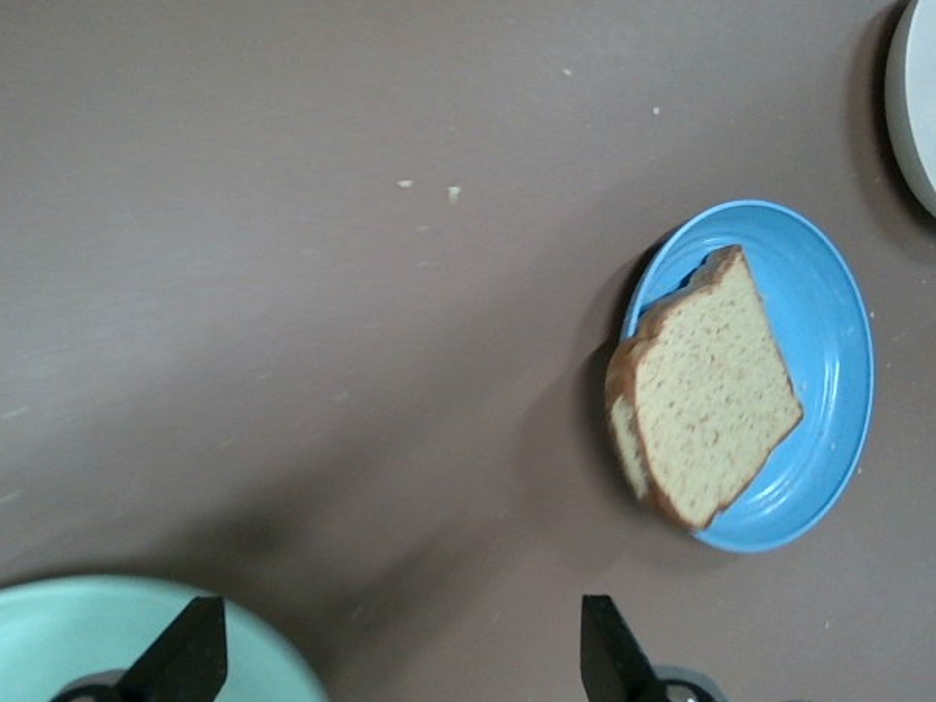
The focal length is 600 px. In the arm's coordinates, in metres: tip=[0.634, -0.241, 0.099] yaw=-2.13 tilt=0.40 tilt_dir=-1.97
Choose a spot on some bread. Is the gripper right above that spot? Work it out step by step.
Bread: at (703, 403)
Where the gripper would land: (320, 514)
Gap right in the picture: about 0.187 m
Gap up in the picture: about 0.044 m
Picture right, in the arm's axes = (cos(yaw), sin(yaw)) = (cos(-2.13), sin(-2.13)) = (-0.531, -0.848)
Picture up, in the arm's axes = (-sin(yaw), cos(yaw)) = (0.848, -0.531)
Move = gap right * picture right + gap up * picture up = 0.187 * (-0.531, -0.848) + 0.044 * (0.848, -0.531) = (-0.062, -0.182) m
Goal = tip + move = (0.634, -0.241) + (-0.062, -0.182) = (0.572, -0.423) m
Distance to move = sqrt((-0.062)^2 + (-0.182)^2) = 0.192 m
Lined up (within 0.02 m)? 0.192 >= 0.02, so no
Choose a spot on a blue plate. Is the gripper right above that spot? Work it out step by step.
Blue plate: at (813, 302)
Where the gripper would land: (320, 514)
Gap right in the picture: about 0.308 m
Gap up in the picture: about 0.100 m
Picture right, in the arm's axes = (cos(yaw), sin(yaw)) = (cos(-2.13), sin(-2.13)) = (-0.531, -0.848)
Picture up, in the arm's axes = (-sin(yaw), cos(yaw)) = (0.848, -0.531)
Move = gap right * picture right + gap up * picture up = 0.308 * (-0.531, -0.848) + 0.100 * (0.848, -0.531) = (-0.079, -0.314) m
Goal = tip + move = (0.634, -0.241) + (-0.079, -0.314) = (0.555, -0.555) m
Distance to move = sqrt((-0.079)^2 + (-0.314)^2) = 0.324 m
Lined up (within 0.02 m)? 0.324 >= 0.02, so no
